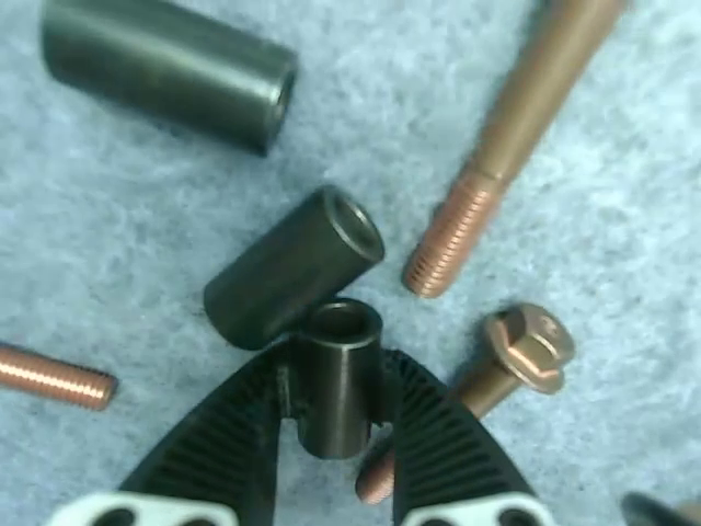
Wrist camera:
- Which is more close to camera, the surface at [197, 375] or the surface at [329, 127]?
A. the surface at [329, 127] B. the surface at [197, 375]
- A
- Which is more close to camera, the short dark metal sleeve located at [331, 411] or the surface at [241, 39]?
A. the surface at [241, 39] B. the short dark metal sleeve located at [331, 411]
- A
- Depth to the surface at [403, 209], please.
A. 19.4 centimetres B. 9.9 centimetres C. 5.1 centimetres
- B
- Checking: how far is the surface at [390, 81] from my camera right now?
A. 8.7 centimetres B. 14.1 centimetres
- A
